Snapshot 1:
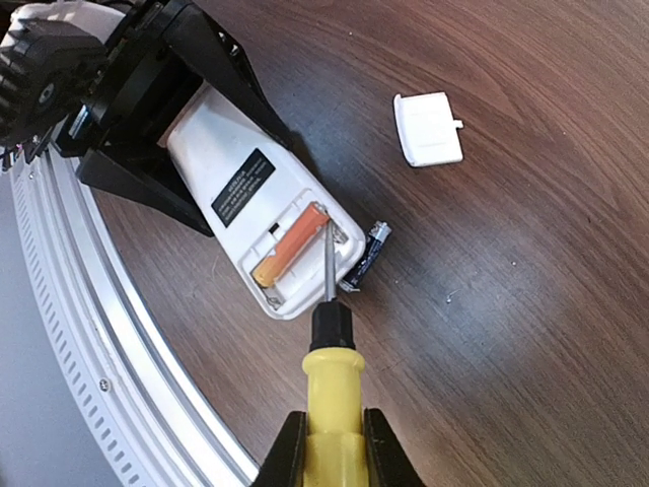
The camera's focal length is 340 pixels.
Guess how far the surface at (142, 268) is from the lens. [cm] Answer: Approximately 23.0 centimetres.
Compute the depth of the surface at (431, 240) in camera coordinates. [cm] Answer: It's roughly 18.6 centimetres from the lens.
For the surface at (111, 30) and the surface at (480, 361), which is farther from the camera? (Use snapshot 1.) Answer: The surface at (480, 361) is deeper.
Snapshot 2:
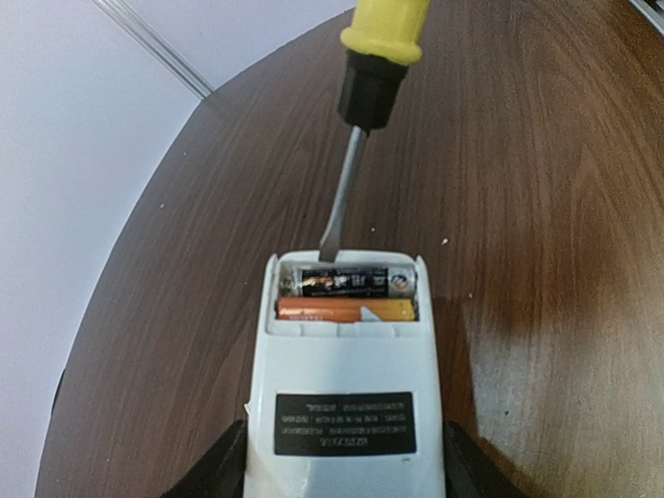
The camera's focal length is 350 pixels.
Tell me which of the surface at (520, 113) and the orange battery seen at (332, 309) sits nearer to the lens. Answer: The orange battery seen at (332, 309), I think.
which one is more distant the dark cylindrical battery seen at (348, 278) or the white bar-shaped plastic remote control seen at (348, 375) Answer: The dark cylindrical battery is the more distant one.
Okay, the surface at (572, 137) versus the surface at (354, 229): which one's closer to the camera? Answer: The closer one is the surface at (572, 137).
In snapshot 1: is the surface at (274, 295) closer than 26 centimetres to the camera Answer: Yes.
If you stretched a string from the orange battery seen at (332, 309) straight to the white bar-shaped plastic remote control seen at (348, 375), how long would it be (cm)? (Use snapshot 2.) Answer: Estimated: 2.3 centimetres.
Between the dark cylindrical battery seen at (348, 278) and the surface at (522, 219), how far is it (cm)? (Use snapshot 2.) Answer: Around 8.1 centimetres, point to point.
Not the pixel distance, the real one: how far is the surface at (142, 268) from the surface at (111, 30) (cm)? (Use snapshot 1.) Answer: ~16.8 centimetres
